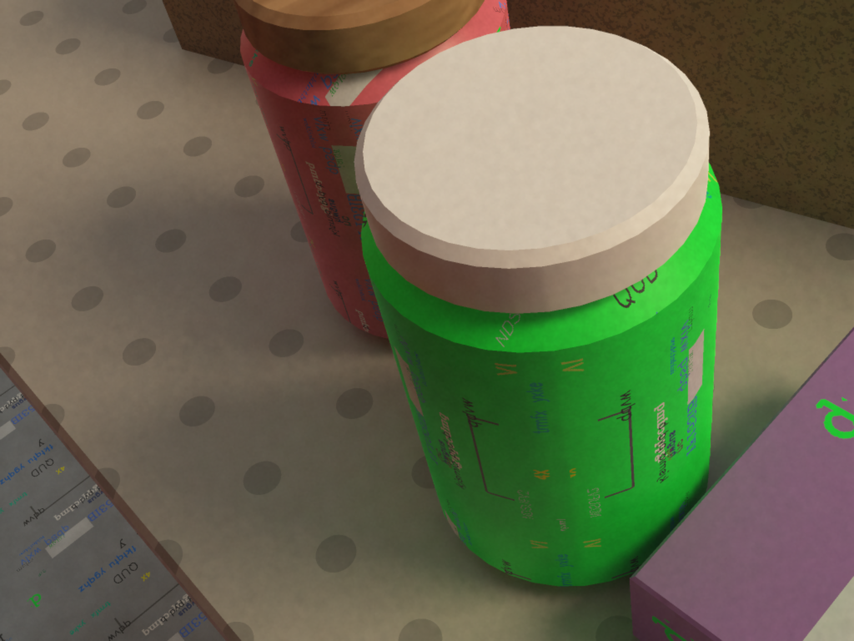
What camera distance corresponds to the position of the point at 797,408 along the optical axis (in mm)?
242

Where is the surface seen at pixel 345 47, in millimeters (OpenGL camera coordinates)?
(-17, 57, -231)

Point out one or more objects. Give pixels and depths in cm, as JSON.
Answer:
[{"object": "jar", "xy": [550, 291], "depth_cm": 17.6}]

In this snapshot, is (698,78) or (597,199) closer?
(597,199)

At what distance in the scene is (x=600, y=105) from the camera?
0.624 feet

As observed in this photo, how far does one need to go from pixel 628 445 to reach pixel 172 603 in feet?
3.488

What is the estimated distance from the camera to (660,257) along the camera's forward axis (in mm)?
180

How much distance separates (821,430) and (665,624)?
54 mm

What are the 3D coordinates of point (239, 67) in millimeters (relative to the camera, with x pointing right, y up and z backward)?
(-69, 94, -408)

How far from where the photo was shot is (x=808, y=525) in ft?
0.736

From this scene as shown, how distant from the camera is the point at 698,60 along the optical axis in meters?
0.295

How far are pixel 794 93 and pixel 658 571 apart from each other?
0.443 feet

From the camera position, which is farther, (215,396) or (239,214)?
(239,214)

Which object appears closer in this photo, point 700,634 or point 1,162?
point 700,634

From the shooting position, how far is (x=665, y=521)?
0.786 feet

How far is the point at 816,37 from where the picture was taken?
0.886 ft

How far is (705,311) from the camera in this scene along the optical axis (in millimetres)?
201

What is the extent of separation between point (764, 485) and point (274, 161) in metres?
0.204
